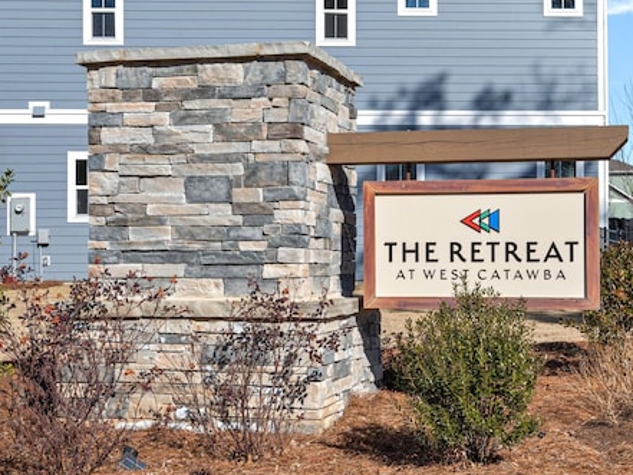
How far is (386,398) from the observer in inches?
333

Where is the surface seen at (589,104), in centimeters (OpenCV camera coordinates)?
(532, -260, 1965)

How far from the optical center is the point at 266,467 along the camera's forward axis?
6381 millimetres

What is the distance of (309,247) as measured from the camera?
24.9 ft

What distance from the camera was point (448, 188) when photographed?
7941mm

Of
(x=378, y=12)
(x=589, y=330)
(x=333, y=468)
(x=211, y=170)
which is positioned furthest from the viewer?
(x=378, y=12)

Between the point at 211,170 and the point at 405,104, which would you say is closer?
the point at 211,170

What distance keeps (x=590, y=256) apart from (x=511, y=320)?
1.66 m

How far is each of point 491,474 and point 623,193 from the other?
40.6 meters

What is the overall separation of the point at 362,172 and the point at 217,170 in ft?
39.6

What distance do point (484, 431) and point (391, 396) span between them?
2.63 meters

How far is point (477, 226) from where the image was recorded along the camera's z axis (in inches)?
311

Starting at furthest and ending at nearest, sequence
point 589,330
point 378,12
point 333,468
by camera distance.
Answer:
1. point 378,12
2. point 589,330
3. point 333,468

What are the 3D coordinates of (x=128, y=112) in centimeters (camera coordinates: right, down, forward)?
(-144, -96, 785)

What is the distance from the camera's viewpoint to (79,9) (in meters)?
19.7

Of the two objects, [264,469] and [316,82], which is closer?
[264,469]

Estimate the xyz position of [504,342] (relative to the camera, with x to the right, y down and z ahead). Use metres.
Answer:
(1.14, 0.63, 6.10)

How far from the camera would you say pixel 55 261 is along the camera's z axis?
767 inches

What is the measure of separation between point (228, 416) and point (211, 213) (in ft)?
5.46

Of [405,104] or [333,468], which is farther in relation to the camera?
[405,104]

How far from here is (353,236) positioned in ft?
29.5

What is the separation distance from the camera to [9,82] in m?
19.7

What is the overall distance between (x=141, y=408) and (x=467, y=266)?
107 inches
